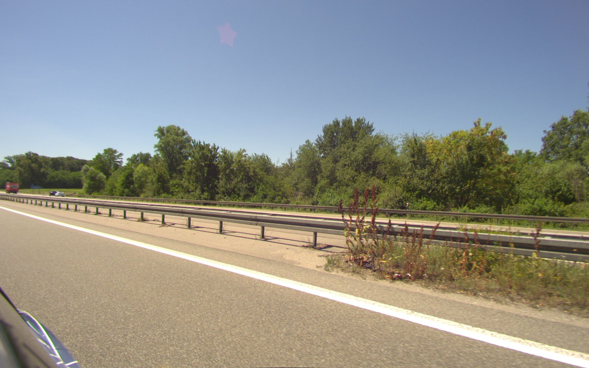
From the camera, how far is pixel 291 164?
6919 centimetres

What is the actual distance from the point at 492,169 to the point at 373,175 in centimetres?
2991

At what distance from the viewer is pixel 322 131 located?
67.0 meters

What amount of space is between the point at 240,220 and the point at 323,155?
60.9 meters

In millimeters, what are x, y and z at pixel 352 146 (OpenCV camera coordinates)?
(12147, -6918, 59016)

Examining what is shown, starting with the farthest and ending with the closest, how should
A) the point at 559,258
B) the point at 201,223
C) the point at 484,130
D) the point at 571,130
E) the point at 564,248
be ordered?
the point at 571,130 → the point at 484,130 → the point at 201,223 → the point at 559,258 → the point at 564,248

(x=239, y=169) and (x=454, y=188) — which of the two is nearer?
(x=454, y=188)

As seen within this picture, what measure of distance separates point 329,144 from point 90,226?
55.5 meters

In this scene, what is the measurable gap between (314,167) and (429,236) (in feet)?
192

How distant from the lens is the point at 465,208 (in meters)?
25.0

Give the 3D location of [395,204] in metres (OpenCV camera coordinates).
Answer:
(9.72, 1.91, 28.07)

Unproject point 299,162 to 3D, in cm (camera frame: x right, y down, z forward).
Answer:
(209, -456, 6937)

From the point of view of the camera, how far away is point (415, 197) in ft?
92.1

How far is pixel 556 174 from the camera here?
43.6 meters

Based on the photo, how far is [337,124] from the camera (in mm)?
65510

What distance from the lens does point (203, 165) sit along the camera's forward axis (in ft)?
157

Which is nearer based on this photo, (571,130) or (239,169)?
(239,169)

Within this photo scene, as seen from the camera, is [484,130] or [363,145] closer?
[484,130]

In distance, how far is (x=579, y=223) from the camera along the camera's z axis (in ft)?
70.7

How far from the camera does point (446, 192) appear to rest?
86.4 feet

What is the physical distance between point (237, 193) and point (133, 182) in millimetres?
39302

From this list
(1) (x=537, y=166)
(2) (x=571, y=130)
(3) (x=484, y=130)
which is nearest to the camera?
(3) (x=484, y=130)

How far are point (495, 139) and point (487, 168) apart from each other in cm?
303
